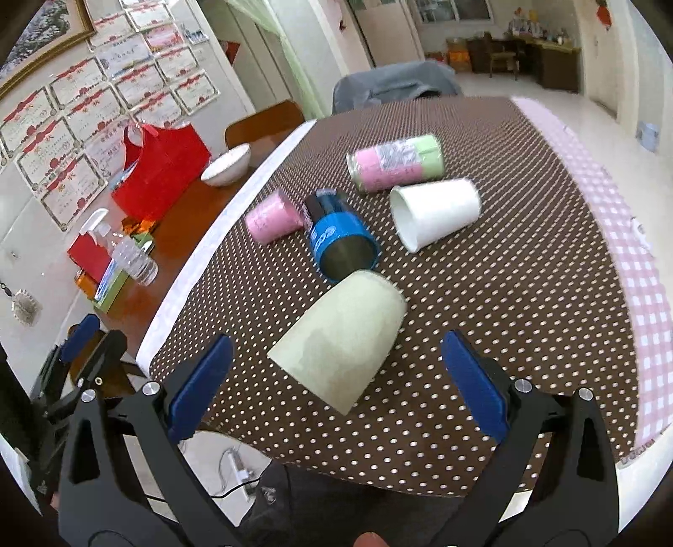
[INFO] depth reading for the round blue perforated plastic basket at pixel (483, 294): not visible
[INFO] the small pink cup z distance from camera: 351 mm
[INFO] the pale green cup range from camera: 172 mm
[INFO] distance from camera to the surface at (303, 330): 180 mm
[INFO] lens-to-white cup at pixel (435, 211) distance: 242 mm
